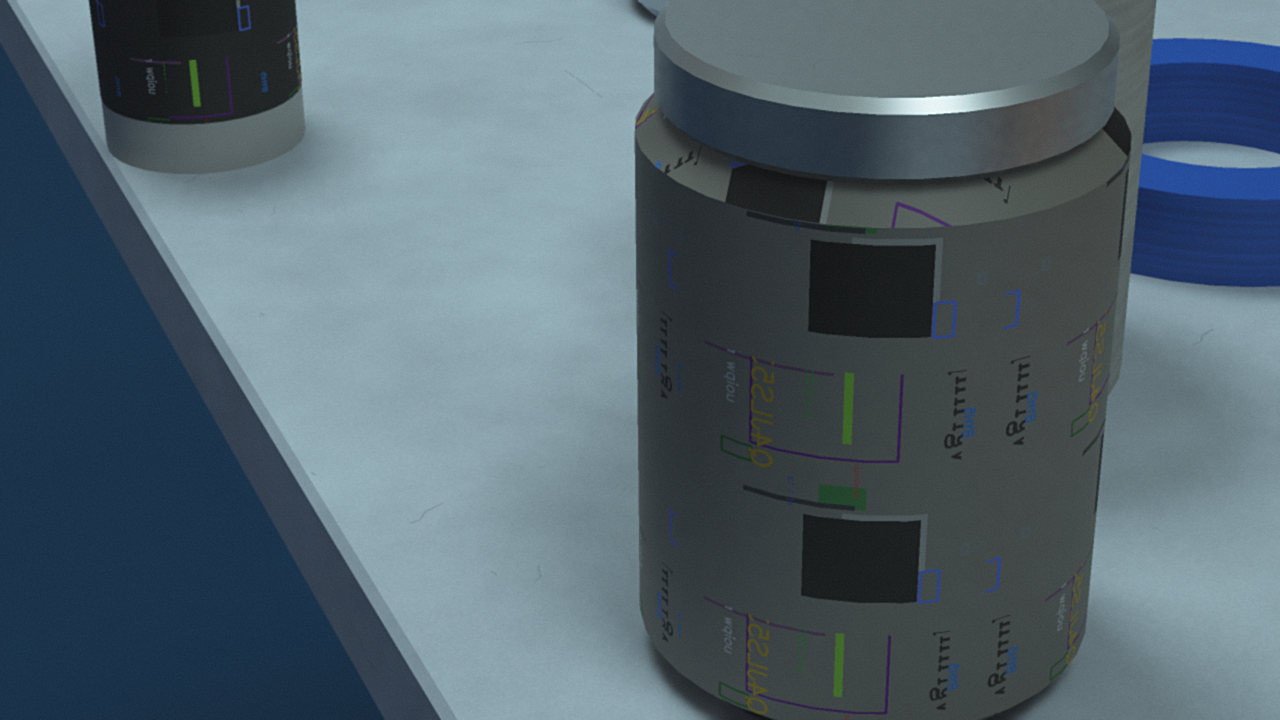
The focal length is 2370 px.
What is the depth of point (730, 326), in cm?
39.6
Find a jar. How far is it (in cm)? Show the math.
Location: (875, 347)
Edges: (637, 360), (1110, 360)
Span in the image = 1110 - 637 = 473 px
Actual span ~ 8.3 cm
Distance from the camera = focal length * actual span / span in the image = 2370 * 8.3 / 473 = 41.6 cm
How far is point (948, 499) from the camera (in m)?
0.402
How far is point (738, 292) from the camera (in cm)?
39.2
